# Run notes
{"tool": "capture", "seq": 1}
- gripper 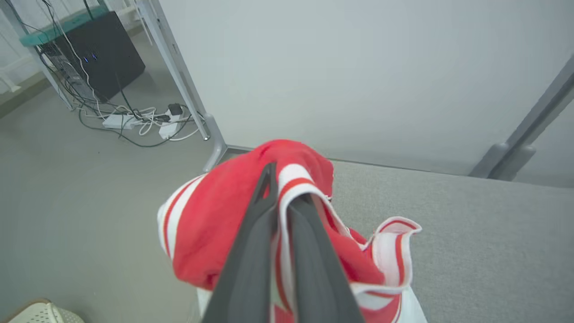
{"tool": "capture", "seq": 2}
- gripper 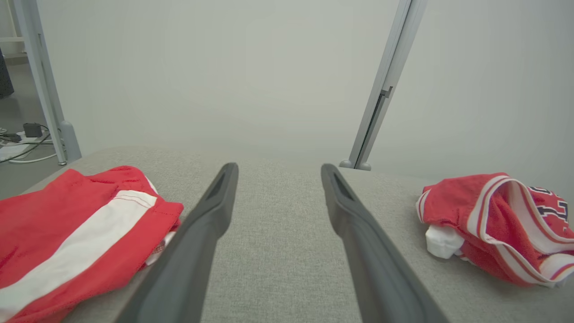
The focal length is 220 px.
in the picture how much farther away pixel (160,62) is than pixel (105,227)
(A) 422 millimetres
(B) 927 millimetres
A
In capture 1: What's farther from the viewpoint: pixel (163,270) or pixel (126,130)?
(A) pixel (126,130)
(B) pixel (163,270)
A
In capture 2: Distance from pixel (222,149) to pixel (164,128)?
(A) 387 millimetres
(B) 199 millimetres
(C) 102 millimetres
B
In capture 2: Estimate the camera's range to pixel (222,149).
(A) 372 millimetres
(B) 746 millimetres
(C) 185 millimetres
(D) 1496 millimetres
B
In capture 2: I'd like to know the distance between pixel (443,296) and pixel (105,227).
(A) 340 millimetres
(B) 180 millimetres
A
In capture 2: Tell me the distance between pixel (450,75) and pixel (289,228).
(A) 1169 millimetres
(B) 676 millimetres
B
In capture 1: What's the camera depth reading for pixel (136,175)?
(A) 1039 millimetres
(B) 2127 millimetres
A
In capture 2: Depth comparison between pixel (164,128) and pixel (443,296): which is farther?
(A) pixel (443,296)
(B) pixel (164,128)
B
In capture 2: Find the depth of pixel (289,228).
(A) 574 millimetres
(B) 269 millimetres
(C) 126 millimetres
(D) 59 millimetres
B
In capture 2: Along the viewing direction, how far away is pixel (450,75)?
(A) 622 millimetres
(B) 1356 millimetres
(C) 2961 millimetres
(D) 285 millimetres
A
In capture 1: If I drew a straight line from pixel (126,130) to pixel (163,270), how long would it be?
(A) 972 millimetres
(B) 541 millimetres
A
